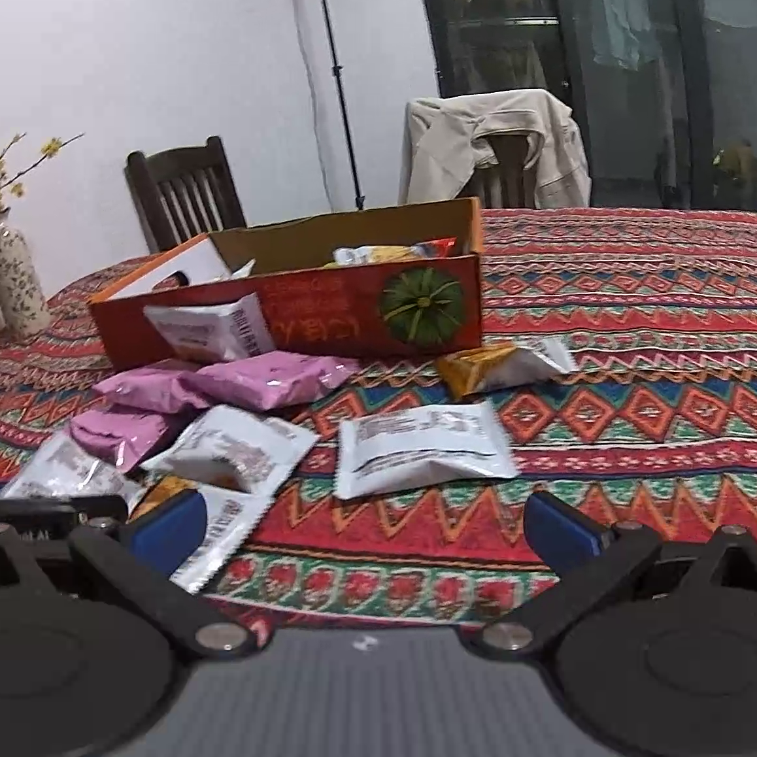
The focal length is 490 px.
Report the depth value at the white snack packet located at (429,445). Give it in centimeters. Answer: about 23.0 centimeters
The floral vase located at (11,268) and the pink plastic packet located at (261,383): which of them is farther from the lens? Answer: the floral vase
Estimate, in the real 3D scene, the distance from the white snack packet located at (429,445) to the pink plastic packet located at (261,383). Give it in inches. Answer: about 3.9 inches
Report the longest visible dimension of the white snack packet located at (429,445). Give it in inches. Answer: about 3.3 inches
